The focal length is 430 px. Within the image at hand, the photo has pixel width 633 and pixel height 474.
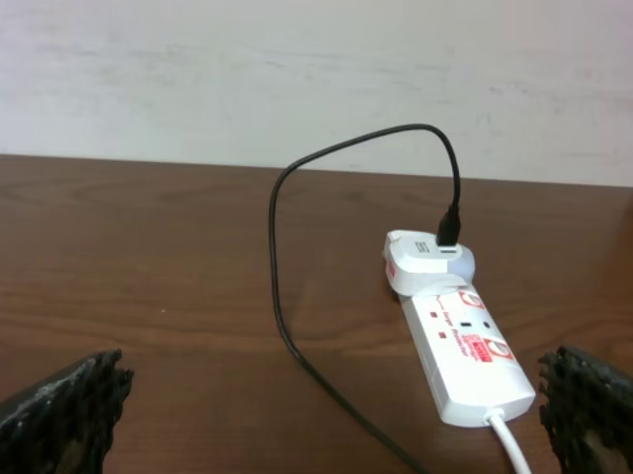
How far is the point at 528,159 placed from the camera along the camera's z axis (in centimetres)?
62.7

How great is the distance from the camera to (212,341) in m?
0.33

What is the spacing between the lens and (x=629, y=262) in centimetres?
45.7

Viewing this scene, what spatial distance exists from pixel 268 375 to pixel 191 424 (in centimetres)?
5.9

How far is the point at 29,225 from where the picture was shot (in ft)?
1.51

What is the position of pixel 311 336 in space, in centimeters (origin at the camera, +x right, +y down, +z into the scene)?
(-0.3, 7.8, 33.7)

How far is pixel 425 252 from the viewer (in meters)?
0.35

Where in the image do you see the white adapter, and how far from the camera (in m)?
[423, 257], 0.343 m

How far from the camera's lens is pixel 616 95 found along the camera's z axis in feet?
1.91

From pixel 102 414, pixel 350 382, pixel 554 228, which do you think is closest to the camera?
pixel 102 414

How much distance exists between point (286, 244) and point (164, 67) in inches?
11.28

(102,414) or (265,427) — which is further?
(265,427)

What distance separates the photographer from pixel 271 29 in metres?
0.52

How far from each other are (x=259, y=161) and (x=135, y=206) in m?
0.18

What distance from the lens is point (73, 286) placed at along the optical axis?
0.38m

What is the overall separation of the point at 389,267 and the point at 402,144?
296mm

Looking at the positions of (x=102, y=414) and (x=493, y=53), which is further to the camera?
(x=493, y=53)

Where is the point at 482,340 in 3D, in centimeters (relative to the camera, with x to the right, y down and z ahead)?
(11.6, 7.2, 29.7)
